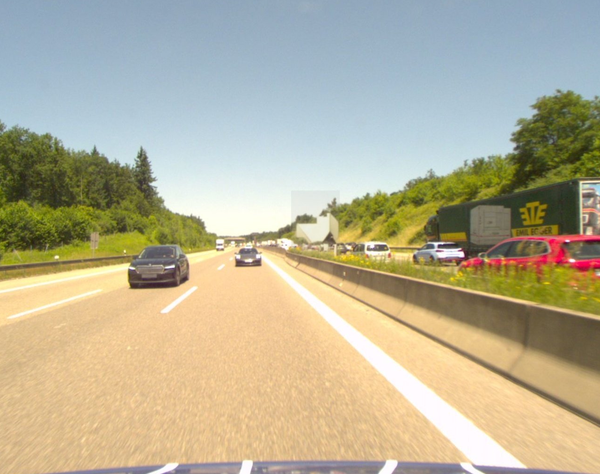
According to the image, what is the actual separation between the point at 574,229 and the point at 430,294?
1660cm

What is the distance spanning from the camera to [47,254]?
42716 mm

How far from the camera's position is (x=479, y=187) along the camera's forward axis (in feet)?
220

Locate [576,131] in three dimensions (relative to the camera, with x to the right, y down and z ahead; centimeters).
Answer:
(2937, -1137, 5096)

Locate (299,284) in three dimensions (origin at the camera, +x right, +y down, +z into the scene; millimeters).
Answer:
(-179, 1927, 17164)

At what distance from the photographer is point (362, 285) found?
445 inches

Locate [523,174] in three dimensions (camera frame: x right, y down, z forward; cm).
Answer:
(2506, -709, 5310)

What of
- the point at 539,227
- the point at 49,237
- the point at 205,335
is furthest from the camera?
the point at 49,237

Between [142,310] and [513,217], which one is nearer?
[142,310]

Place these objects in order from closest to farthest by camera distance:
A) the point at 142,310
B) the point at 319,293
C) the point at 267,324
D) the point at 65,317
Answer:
the point at 267,324
the point at 65,317
the point at 142,310
the point at 319,293

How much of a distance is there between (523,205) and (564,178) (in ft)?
87.7

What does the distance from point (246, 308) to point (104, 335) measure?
3.77m

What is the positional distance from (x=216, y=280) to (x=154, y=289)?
3.79m

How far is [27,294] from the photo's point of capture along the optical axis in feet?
47.8

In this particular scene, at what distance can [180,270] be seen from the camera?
53.5 ft

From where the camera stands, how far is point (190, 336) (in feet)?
24.9

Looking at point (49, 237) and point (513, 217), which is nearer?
point (513, 217)

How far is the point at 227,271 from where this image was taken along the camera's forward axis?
24.6m

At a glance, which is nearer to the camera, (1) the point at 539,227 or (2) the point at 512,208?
(1) the point at 539,227

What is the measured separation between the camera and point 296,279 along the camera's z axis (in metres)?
19.3

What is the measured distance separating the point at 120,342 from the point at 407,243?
64101 mm

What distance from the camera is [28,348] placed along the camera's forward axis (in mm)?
6588

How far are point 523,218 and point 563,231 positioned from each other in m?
3.00
